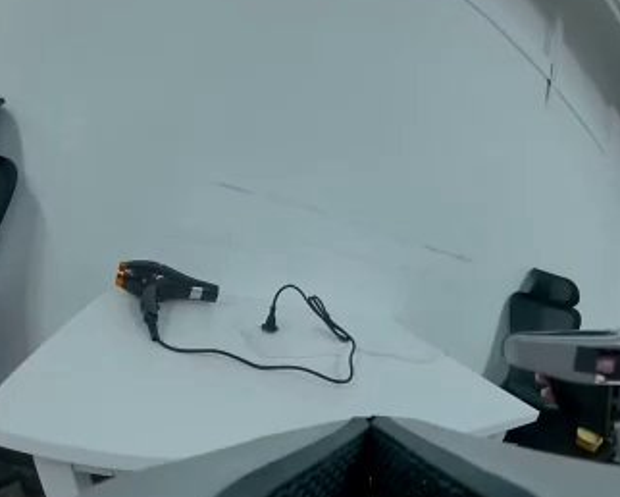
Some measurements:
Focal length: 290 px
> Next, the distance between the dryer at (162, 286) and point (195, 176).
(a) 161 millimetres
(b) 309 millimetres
(b)
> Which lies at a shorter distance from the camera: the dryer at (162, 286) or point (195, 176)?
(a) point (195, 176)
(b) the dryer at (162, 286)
(b)
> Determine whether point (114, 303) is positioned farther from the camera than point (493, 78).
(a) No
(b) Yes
(a)
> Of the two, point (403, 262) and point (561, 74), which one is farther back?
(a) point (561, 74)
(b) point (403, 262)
(a)
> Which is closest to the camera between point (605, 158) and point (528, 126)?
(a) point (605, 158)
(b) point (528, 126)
(b)
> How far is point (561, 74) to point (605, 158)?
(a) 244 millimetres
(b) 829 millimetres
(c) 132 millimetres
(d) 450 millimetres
(b)
